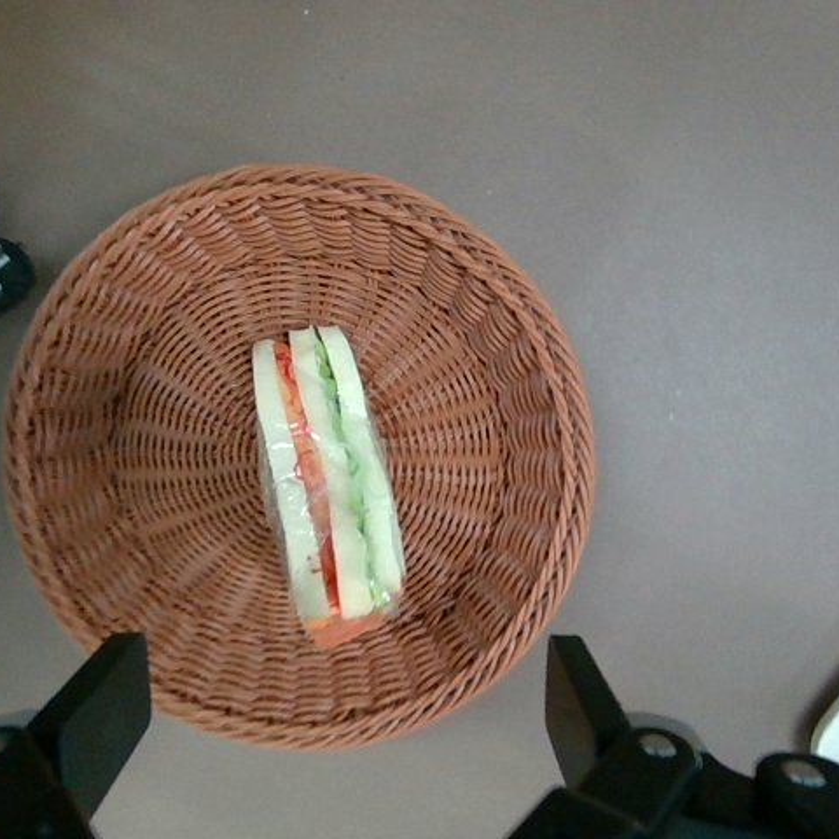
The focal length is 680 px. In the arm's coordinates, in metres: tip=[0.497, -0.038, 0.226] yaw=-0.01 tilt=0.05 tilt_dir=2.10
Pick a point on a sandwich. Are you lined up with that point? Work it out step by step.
Sandwich: at (331, 499)
Going straight down, the gripper lands at: (380, 517)
Gap right in the image: about -0.021 m
Gap up in the image: about 0.008 m
Image right, in the arm's axes = (cos(yaw), sin(yaw)) = (cos(-0.01), sin(-0.01)) = (1.000, -0.010)
Image up, in the arm's axes = (-sin(yaw), cos(yaw)) = (0.010, 1.000)
Move = gap right * image right + gap up * image up = -0.021 * (1.000, -0.010) + 0.008 * (0.010, 1.000) = (-0.021, 0.008) m
New position = tip + move = (0.497, -0.038) + (-0.021, 0.008) = (0.476, -0.030) m
Length of the move = sqrt((-0.021)^2 + 0.008^2) = 0.022 m
Lined up (within 0.02 m)? 0.022 >= 0.02, so no
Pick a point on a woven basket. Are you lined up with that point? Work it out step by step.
Woven basket: at (128, 455)
Going straight down, the gripper lands at: (380, 517)
Gap right in the image: about -0.145 m
Gap up in the image: about 0.014 m
Image right, in the arm's axes = (cos(yaw), sin(yaw)) = (cos(-0.01), sin(-0.01)) = (1.000, -0.010)
Image up, in the arm's axes = (-sin(yaw), cos(yaw)) = (0.010, 1.000)
Move = gap right * image right + gap up * image up = -0.145 * (1.000, -0.010) + 0.014 * (0.010, 1.000) = (-0.145, 0.015) m
New position = tip + move = (0.497, -0.038) + (-0.145, 0.015) = (0.352, -0.023) m
Length of the move = sqrt((-0.145)^2 + 0.015^2) = 0.146 m
Lined up (within 0.02 m)? 0.146 >= 0.02, so no
